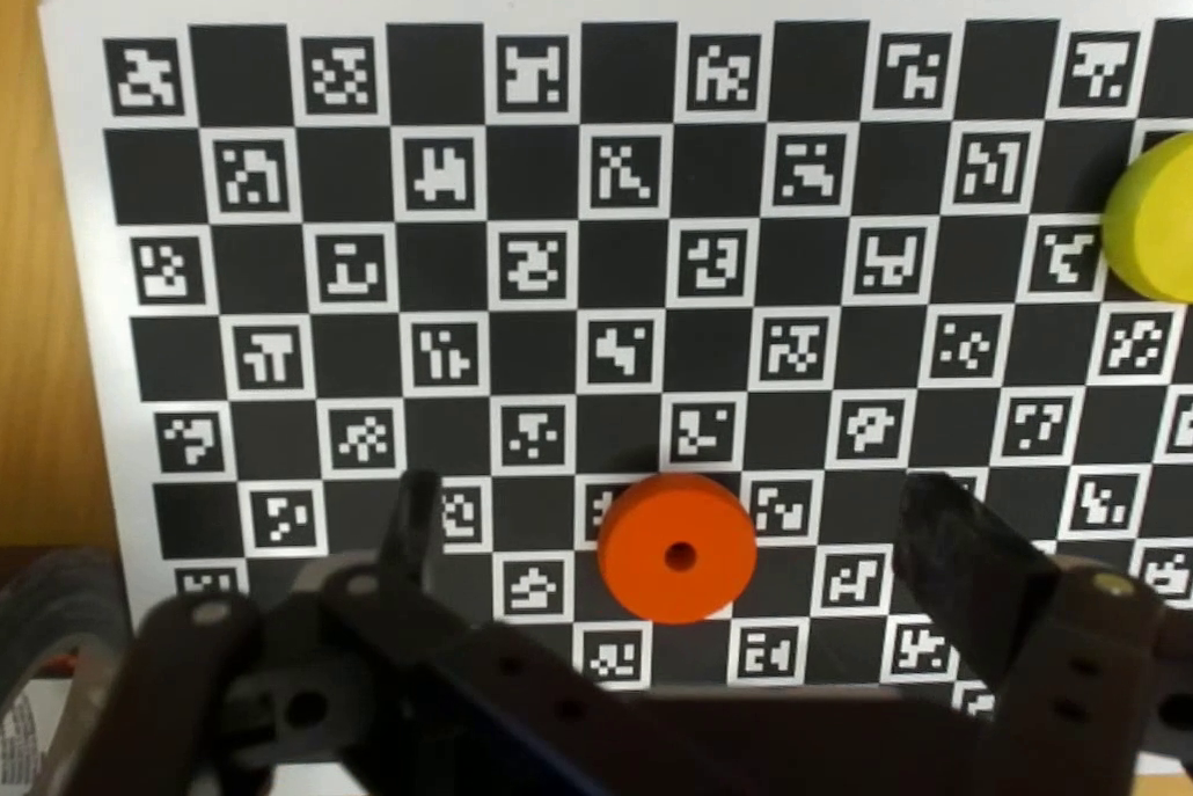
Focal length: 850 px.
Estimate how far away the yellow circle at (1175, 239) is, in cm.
17.5
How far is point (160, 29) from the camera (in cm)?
17.1
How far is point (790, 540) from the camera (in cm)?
20.6
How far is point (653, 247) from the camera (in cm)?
18.6
